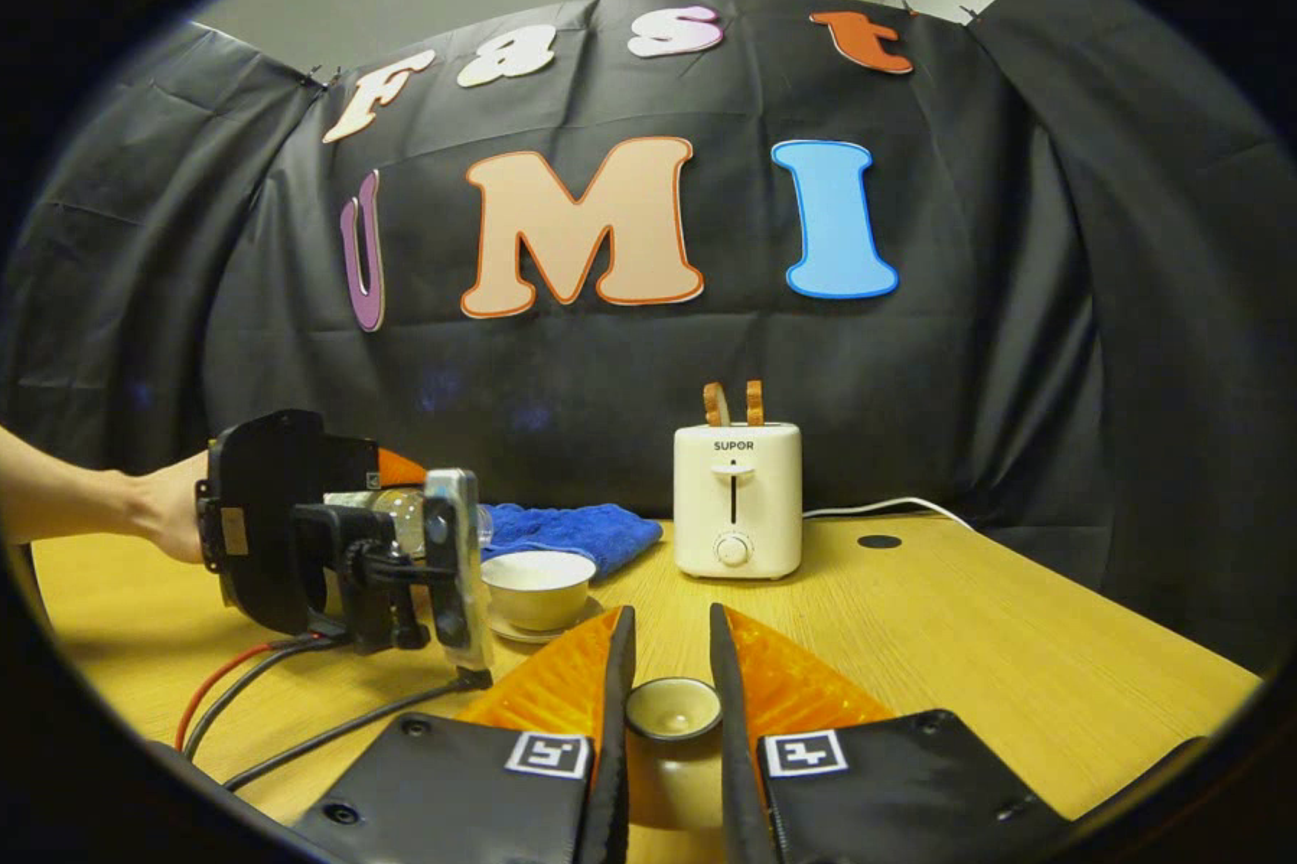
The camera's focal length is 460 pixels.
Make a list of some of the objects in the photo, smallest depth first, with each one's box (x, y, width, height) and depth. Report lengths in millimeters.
1. white bowl: [482, 551, 115, 79]; 281 mm
2. white toaster: [672, 421, 130, 159]; 420 mm
3. blue towel: [482, 503, 180, 80]; 475 mm
4. blue letter I: [772, 140, 127, 159]; 602 mm
5. beige letter M: [460, 137, 244, 180]; 630 mm

